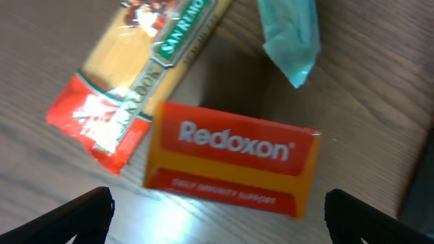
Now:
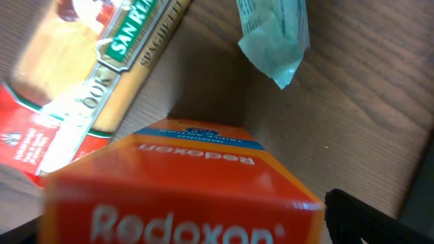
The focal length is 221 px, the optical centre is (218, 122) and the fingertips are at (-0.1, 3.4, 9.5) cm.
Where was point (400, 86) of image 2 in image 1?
[400, 89]
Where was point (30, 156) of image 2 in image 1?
[91, 132]
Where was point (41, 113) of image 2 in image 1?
[105, 97]
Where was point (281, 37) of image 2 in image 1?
[297, 42]
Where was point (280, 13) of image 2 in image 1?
[296, 23]
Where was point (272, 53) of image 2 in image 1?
[290, 55]
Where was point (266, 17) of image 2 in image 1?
[285, 27]
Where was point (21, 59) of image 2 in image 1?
[92, 55]
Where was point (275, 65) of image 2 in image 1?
[292, 66]
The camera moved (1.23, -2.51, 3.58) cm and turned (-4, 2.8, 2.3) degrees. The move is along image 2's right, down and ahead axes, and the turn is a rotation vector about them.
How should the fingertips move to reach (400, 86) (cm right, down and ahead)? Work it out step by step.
Same point in image 1: (400, 89)
Lens distortion: small
Without the rotation = (400, 89) rotated by (4, -2.8, -2.3) degrees = (383, 68)
Shift in y = 68 - 86 = -18 px
Pixels from centre = 68 - 122 = -54 px
Depth = (focal length * move down - pixels from centre * move ahead) / shift = (221 * (-2.51) - (-54) * 3.58) / (-18) = (-554.71 - (-193.32)) / (-18) = -361.39 / (-18) = 20.1 cm
Right of the camera ~ 16.8 cm
Down from the camera ~ -3.3 cm
Offset = (right, down, depth) - fingertips = (16.8, -3.3, 20.1) - (-0.1, 3.4, 9.5) = (16.9, -6.7, 10.6) cm
Between the fingers? no
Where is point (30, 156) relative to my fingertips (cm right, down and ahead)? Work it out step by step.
Same point in image 1: (91, 132)
Lens distortion: small
Without the rotation = (91, 132) rotated by (4, -2.8, -2.3) degrees = (77, 122)
Shift in x = 77 - 30 = 47 px
Pixels from centre = 77 - 218 = -141 px
Depth = (focal length * move right - pixels from centre * move ahead) / shift = (221 * 1.23 - (-141) * 3.58) / 47 = (271.83 - (-504.78)) / 47 = 776.61 / 47 = 16.5 cm
Right of the camera ~ -14.3 cm
Down from the camera ~ 2.6 cm
Offset = (right, down, depth) - fingertips = (-14.3, 2.6, 16.5) - (-0.1, 3.4, 9.5) = (-14.2, -0.8, 7.0) cm
Between the fingers? no
